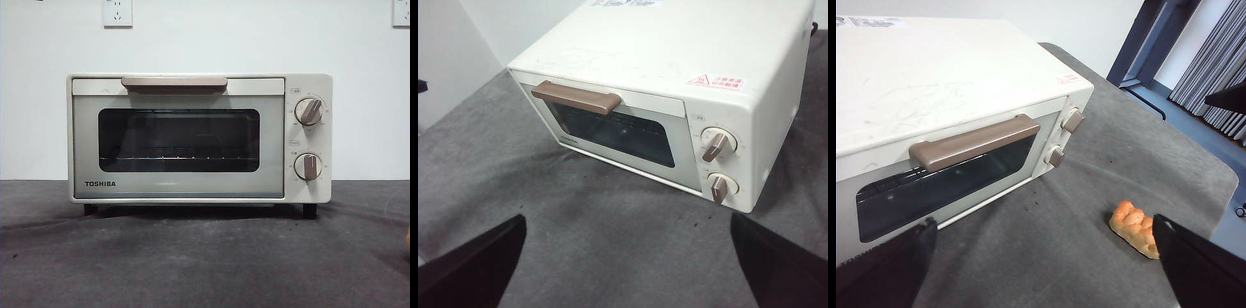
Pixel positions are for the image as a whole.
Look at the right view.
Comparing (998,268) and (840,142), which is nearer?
(840,142)

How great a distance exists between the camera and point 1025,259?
0.41m

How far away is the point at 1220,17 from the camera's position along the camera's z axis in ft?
8.27

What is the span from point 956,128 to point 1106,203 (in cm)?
37.1

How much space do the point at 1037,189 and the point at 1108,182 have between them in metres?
0.17

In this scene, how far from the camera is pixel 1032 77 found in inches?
14.52

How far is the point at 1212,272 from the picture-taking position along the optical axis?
8.1 cm

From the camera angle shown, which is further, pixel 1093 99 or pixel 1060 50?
pixel 1060 50

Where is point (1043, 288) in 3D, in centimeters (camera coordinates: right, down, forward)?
(-0.3, 17.7, 38.7)

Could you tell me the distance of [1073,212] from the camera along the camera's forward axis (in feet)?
1.66

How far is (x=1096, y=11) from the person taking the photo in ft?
3.75

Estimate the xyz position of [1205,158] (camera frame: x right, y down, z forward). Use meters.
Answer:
(0.461, 0.013, 0.846)

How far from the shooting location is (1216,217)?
653mm

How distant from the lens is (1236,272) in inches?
2.98

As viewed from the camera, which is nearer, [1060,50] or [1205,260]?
[1205,260]

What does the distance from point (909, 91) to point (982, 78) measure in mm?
86

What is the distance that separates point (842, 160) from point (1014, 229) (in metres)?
0.28
